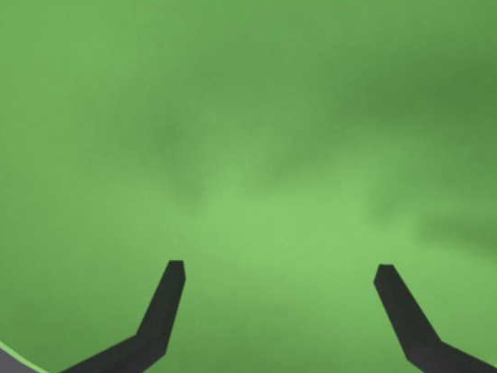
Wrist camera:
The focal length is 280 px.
Q1. Specify the displacement of the fingertips to the bowl located at x=252, y=159, resolved along the gripper's left-right, up-down and forward-back axes. Use a full sentence.
A1. The move that takes the tool tip to the bowl located at x=252, y=159, in its own frame, is 0.011 m left, 0.035 m up and 0.024 m forward.

Q2. alignment move for the point at x=345, y=95? Use a full sentence.
A2. In the plane normal to the approach direction, the tool must move to align with the point at x=345, y=95 by 0.019 m right and 0.061 m up.

Q3. Gripper vs the point at x=419, y=228 in the camera picture: move up or move down to point straight at it? Use a full sentence.
A3. To face the point at x=419, y=228 head-on, the arm should shift in its camera frame up.

